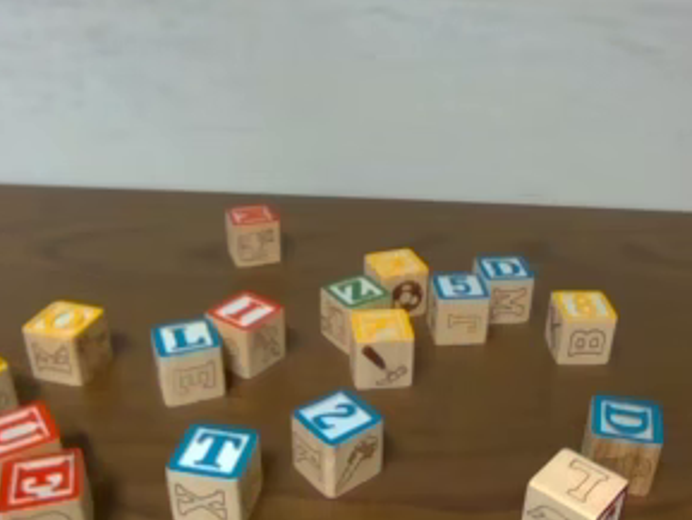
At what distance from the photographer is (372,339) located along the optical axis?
393mm

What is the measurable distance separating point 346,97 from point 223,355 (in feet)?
0.856

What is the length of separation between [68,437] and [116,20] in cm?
33.3

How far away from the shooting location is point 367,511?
327mm

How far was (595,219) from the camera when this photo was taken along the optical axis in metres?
0.601

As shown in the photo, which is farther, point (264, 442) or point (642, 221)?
point (642, 221)

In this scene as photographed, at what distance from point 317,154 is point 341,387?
25.9 centimetres

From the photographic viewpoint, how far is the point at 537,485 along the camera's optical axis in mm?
298

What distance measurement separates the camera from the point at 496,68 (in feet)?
1.902

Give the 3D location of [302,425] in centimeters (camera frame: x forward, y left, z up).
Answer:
(33.1, 1.8, -7.1)

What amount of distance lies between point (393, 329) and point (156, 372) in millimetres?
128

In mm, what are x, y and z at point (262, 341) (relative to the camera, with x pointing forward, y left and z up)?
(410, 43, -43)

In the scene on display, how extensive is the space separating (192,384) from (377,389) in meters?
0.093

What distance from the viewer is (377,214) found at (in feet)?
1.978

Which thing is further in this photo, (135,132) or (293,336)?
(135,132)

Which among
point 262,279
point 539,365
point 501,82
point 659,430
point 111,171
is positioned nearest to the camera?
point 659,430

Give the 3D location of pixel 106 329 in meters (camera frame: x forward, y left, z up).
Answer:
(0.417, 0.125, -0.037)

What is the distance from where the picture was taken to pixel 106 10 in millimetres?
580

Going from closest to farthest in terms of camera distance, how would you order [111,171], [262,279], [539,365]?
1. [539,365]
2. [262,279]
3. [111,171]

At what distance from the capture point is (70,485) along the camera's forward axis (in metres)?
0.298

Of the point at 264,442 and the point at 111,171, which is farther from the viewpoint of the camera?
the point at 111,171

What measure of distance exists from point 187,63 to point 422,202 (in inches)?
8.05

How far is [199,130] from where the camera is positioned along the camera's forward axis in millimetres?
614
